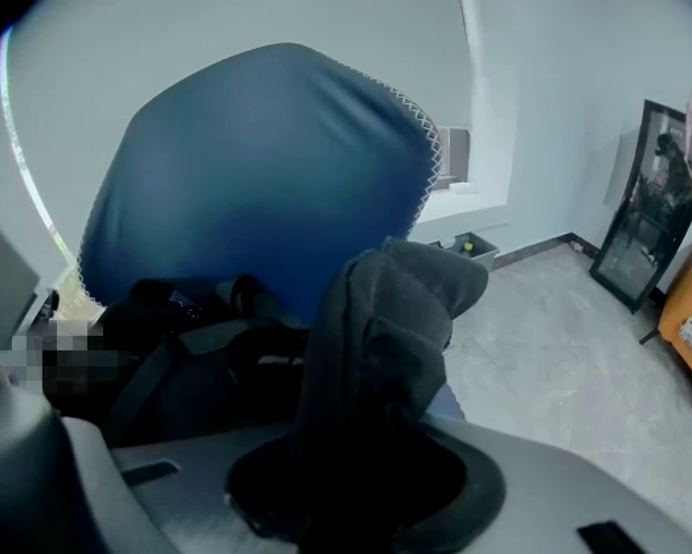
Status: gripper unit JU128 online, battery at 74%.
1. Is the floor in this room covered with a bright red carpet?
No, the floor is a smooth grey surface.
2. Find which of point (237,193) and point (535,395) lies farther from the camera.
point (535,395)
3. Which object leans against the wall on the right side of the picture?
It is a tall mirror with a black frame.
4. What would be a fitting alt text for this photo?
A wrist-camera view of dark fabric items in front of a blue padded surface with zigzag edging, in a pale room with a grey floor.
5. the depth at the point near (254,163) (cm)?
20.2
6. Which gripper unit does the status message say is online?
The gripper unit that is online is JU128.
